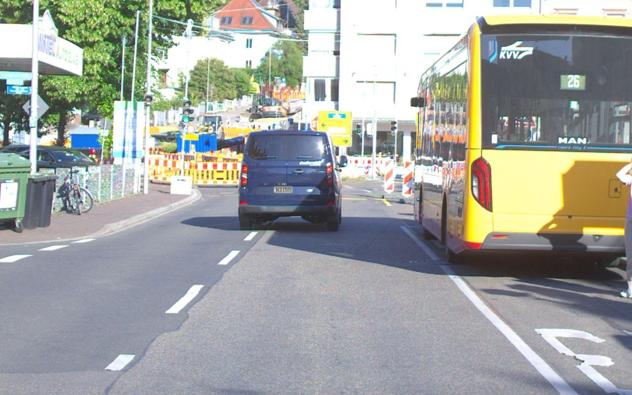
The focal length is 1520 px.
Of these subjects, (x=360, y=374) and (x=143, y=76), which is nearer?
(x=360, y=374)

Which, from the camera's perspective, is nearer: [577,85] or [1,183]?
[577,85]

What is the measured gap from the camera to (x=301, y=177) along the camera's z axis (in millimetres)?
28973

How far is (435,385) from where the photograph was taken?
10.3 m

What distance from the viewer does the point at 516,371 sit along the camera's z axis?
436 inches

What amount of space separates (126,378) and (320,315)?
445 cm

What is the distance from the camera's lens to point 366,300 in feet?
53.5

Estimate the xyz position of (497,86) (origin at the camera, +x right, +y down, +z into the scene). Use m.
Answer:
(2.20, -1.34, 18.34)

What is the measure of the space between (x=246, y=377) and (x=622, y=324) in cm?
492

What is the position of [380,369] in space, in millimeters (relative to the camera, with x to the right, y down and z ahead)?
(473, 1250, 11119)

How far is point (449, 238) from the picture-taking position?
75.2 feet

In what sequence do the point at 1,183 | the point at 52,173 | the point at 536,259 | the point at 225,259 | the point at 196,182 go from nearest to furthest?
the point at 536,259
the point at 225,259
the point at 1,183
the point at 52,173
the point at 196,182

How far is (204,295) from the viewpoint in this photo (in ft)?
54.6

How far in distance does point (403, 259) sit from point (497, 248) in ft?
12.7

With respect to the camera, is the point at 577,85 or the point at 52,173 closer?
the point at 577,85

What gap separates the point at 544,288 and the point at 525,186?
4.14 ft

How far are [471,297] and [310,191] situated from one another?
12.5 meters

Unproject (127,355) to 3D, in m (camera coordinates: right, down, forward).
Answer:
(-1.45, 1.21, 11.74)

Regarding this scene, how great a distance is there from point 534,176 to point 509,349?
6313 millimetres

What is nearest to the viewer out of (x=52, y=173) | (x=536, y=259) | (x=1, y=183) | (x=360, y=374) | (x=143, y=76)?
(x=360, y=374)

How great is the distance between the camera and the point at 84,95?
198 ft

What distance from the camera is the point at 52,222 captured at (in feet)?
97.2

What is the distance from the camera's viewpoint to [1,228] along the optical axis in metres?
28.0
